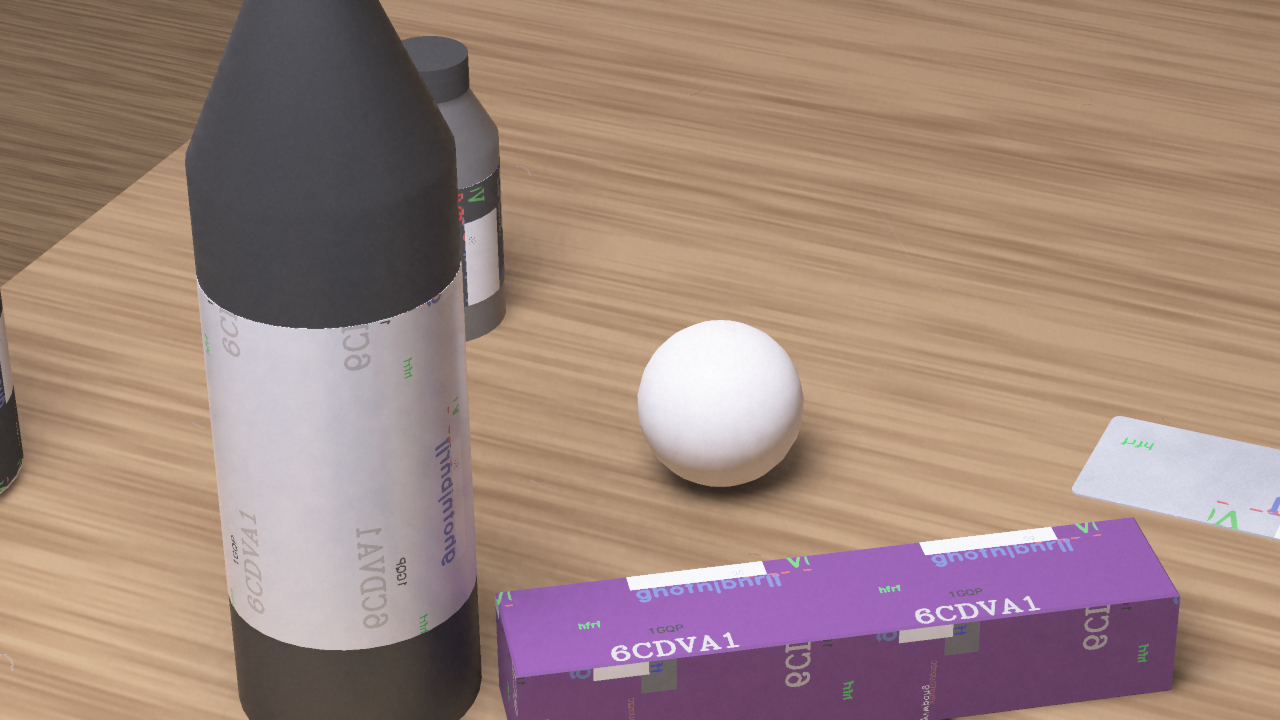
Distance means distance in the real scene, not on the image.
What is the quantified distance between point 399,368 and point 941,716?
8.10 inches

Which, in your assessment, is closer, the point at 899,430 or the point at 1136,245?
the point at 899,430

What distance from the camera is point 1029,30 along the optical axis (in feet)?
4.440

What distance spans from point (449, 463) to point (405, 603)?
45 mm

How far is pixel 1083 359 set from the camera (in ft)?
3.635

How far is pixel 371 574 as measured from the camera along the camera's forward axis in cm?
88.1

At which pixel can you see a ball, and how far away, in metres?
(720, 403), 1.002 metres

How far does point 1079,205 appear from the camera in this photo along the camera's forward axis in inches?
47.66

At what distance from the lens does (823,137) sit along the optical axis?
4.150 feet

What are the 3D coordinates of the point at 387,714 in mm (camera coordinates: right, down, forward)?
(-76, 107, 908)

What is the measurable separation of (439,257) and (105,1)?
7.055 feet

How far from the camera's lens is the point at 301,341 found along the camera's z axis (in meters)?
0.839

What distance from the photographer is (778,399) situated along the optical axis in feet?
3.312

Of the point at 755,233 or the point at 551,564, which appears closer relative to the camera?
the point at 551,564

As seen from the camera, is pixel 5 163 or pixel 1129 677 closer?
pixel 1129 677

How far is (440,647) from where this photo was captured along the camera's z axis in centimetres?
90.8

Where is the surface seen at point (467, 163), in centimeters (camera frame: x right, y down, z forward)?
(-6.2, -7.1, 108.8)

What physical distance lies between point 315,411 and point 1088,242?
432 millimetres
